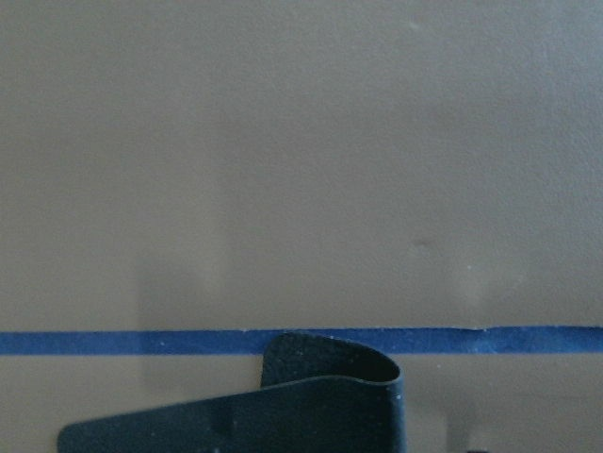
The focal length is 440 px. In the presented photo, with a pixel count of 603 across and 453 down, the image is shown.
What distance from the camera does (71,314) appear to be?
0.178m

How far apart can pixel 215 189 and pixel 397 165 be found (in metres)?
0.067

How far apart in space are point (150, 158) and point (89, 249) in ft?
0.147

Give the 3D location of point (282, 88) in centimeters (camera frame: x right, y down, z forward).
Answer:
(-0.7, -4.9, 15.6)

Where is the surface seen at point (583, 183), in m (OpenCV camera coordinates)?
(0.095, -0.014, 0.148)

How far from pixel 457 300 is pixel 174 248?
10.8 cm

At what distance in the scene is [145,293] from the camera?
0.173 meters

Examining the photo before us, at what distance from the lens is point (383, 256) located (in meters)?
0.159

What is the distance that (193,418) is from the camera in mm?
165

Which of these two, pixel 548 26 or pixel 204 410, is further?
pixel 204 410

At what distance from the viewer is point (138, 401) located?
0.179m

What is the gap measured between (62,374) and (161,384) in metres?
0.044

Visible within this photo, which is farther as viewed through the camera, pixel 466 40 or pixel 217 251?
pixel 217 251

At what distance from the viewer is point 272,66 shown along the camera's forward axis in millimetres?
155

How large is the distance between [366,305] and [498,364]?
0.052 meters

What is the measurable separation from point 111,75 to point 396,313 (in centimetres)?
13.8

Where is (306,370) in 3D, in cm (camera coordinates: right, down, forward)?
(0.1, 5.4, 16.2)

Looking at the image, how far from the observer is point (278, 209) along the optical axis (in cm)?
16.2

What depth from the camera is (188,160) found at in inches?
6.43

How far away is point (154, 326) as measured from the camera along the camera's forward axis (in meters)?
0.174
